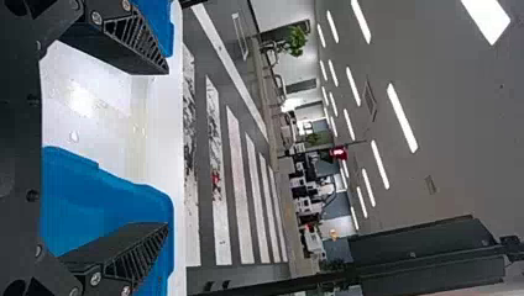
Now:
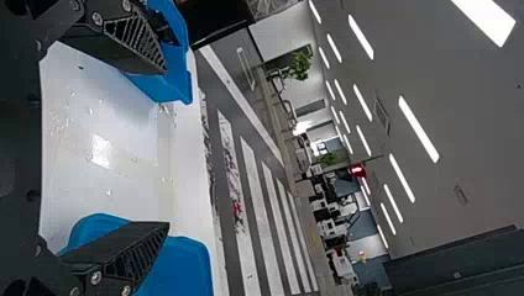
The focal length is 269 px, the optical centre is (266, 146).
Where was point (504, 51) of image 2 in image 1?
[495, 50]
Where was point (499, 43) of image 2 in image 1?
[491, 41]
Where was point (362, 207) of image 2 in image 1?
[339, 189]
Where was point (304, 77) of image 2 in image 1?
[299, 53]
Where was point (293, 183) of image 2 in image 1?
[275, 158]
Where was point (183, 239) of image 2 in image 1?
[147, 188]
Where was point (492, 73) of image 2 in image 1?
[479, 71]
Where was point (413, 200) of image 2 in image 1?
[387, 186]
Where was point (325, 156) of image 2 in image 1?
[310, 135]
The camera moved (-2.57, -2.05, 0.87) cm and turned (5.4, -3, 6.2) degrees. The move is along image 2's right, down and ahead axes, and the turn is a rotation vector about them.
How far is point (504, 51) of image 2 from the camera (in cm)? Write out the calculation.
Same point in image 1: (495, 50)
Lens distortion: small
With the camera's turn undone = (495, 50) rotated by (-5.4, 3, -6.2) degrees = (501, 49)
Disparity in x = 501 - 504 = -3 px, too small to triangulate
Estimated depth ~ 221.9 cm
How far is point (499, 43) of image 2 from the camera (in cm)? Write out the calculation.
Same point in image 1: (491, 41)
Lens distortion: small
With the camera's turn undone = (491, 41) rotated by (-5.4, 3, -6.2) degrees = (495, 41)
Disparity in x = 495 - 499 = -4 px, too small to triangulate
Estimated depth ~ 216.3 cm
